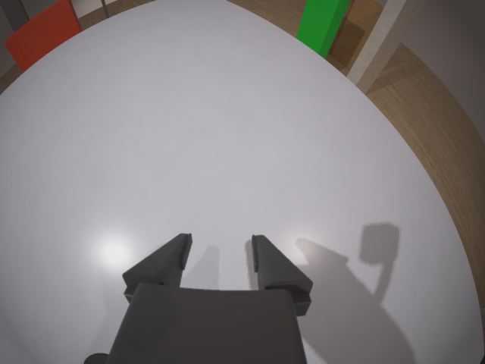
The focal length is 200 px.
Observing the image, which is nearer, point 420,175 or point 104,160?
point 104,160

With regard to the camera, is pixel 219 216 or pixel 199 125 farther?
pixel 199 125

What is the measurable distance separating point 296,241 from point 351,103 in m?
0.257

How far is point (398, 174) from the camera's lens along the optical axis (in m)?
0.250

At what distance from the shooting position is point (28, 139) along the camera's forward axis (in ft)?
0.723

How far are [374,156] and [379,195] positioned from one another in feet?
0.208

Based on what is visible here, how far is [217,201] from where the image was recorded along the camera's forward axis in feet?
0.699

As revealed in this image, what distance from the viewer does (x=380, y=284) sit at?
18.7 centimetres

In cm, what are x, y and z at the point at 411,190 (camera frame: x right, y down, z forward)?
(27.2, 1.4, 24.2)

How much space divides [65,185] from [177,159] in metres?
0.172

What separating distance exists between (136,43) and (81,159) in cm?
29.3

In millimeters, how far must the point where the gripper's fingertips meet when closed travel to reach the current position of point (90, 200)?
188

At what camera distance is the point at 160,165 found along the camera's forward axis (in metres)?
0.223

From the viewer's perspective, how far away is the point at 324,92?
29.7cm

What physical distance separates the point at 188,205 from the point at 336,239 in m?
0.169

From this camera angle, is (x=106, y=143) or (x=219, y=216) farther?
(x=106, y=143)

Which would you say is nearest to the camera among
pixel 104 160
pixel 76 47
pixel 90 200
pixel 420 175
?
pixel 90 200

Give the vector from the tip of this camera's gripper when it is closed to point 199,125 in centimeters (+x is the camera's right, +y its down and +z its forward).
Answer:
(-4.1, -11.0, 11.9)

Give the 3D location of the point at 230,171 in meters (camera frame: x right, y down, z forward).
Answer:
(-0.013, -0.012, 0.228)

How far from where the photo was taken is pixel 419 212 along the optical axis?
229 millimetres

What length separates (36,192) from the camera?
0.190 meters

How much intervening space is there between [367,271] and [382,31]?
1.132 metres

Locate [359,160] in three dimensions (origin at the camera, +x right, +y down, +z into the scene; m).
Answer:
(0.166, -0.031, 0.251)

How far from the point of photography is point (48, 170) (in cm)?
20.5

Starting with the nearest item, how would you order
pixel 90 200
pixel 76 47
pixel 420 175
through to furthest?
pixel 90 200, pixel 420 175, pixel 76 47

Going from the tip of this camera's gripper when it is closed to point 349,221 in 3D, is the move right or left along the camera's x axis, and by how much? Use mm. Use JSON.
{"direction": "right", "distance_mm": 144}
